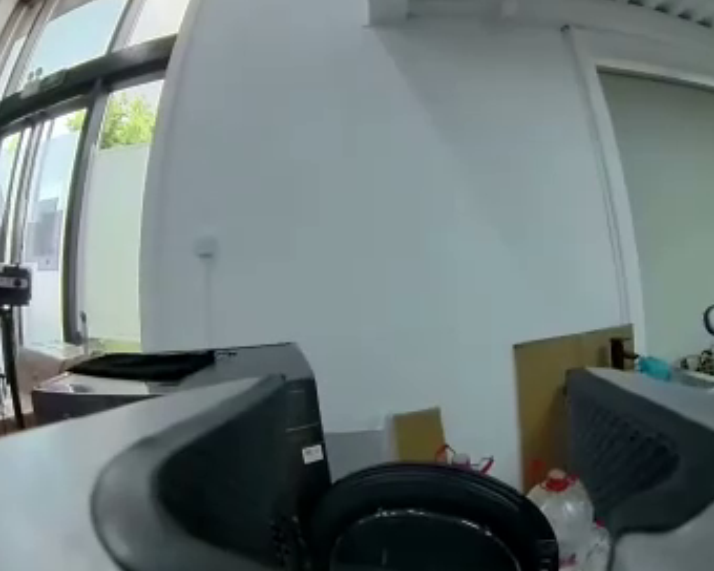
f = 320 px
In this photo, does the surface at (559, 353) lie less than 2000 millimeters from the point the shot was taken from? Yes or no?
yes

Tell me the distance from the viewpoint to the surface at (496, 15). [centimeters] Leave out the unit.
123.4

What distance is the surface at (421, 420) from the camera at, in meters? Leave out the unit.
1.300

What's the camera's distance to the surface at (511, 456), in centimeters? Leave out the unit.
127.6

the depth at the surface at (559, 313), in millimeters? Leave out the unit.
1248

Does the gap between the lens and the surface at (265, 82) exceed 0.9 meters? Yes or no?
yes

